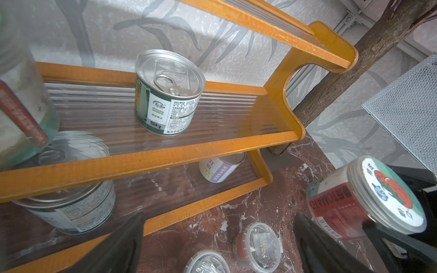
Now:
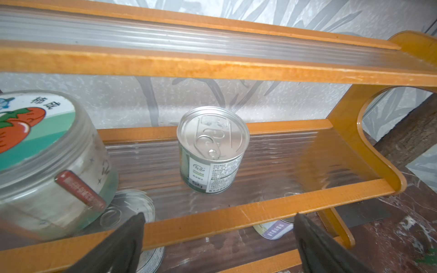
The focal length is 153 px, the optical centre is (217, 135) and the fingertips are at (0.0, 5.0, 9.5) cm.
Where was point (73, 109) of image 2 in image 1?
out of view
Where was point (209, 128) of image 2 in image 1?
[168, 70]
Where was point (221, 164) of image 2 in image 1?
[181, 101]
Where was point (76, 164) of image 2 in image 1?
[11, 76]
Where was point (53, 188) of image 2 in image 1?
out of view
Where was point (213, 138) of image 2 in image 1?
[173, 79]
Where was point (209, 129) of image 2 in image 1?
[168, 71]
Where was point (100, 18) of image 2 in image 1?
out of view
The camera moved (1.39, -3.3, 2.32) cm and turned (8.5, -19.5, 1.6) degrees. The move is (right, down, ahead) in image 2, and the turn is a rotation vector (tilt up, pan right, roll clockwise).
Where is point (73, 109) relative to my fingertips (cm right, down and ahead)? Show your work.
In image 1: out of view, so can't triangulate
Estimated depth ≈ 11.6 cm
Right of the camera = (x - centre x) × depth / focal length = (73 - 217) × 11.6 / 153 = -10.9 cm
Down from the camera = (y - centre y) × depth / focal length = (109 - 135) × 11.6 / 153 = -2.0 cm
Offset = (right, down, depth) - fingertips = (-10.9, -2.0, 11.6) - (0.0, 5.0, 9.5) = (-10.9, -7.0, 2.1) cm
Between the fingers? no
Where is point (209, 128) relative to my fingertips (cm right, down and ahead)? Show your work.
In image 1: (168, 70)
Lens distortion: small, but non-square pixels can throw off triangulation
Estimated depth ≈ 16.3 cm
Right of the camera = (x - centre x) × depth / focal length = (209 - 217) × 16.3 / 153 = -0.9 cm
Down from the camera = (y - centre y) × depth / focal length = (128 - 135) × 16.3 / 153 = -0.7 cm
Offset = (right, down, depth) - fingertips = (-0.9, -0.7, 16.3) - (0.0, 5.0, 9.5) = (-0.9, -5.7, 6.8) cm
Between the fingers? no
